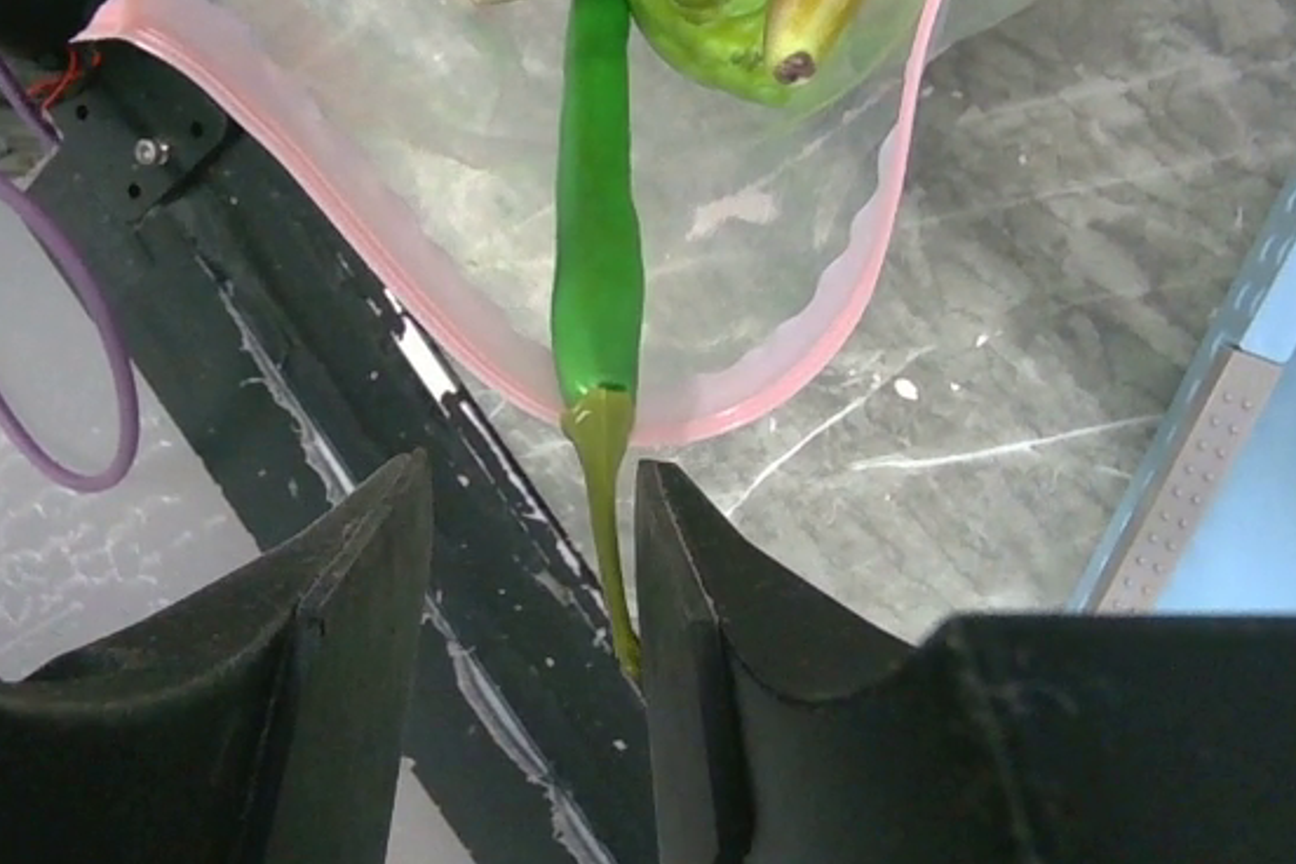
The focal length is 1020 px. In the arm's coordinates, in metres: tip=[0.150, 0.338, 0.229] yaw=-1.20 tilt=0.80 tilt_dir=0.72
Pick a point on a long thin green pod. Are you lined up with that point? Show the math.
Long thin green pod: pixel (602, 268)
Spot straight below the gripper: (773, 324)
Offset right in the image: about -0.002 m
Offset up in the image: about 0.029 m
Image right, in the arm's axes = (cos(yaw), sin(yaw)) = (cos(-1.20), sin(-1.20)) = (0.362, -0.932)
Image up, in the arm's axes = (-sin(yaw), cos(yaw)) = (0.932, 0.362)
Move = offset right * image right + offset up * image up = -0.002 * (0.362, -0.932) + 0.029 * (0.932, 0.362) = (0.026, 0.012) m
New position = tip + move = (0.150, 0.338) + (0.026, 0.012) = (0.176, 0.350) m
Length of the move = sqrt(0.026^2 + 0.012^2) = 0.029 m
Lined up (within 0.02 m)? 0.029 >= 0.02, so no
